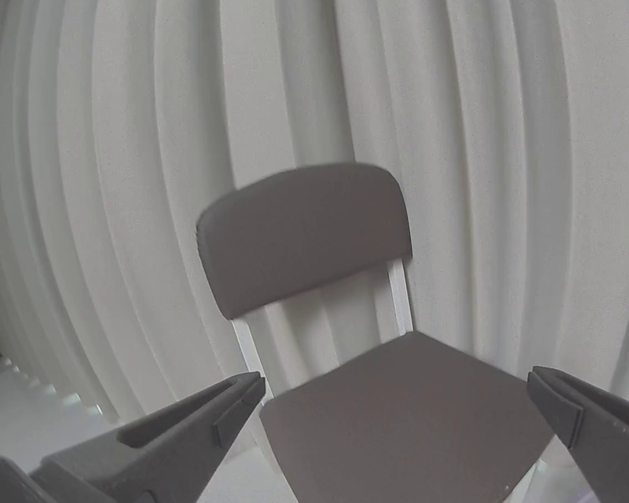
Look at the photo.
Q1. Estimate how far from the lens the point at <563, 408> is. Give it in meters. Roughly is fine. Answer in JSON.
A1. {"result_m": 0.05}

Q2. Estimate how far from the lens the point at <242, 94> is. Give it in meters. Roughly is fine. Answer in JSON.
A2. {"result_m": 0.52}

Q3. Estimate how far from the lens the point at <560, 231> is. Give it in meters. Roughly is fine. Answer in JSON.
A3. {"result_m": 0.37}

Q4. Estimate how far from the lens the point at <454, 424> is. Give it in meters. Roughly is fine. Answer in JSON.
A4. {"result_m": 0.35}

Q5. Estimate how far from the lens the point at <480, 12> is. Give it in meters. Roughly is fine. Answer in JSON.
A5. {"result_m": 0.30}

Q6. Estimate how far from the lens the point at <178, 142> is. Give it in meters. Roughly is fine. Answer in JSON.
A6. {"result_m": 0.52}

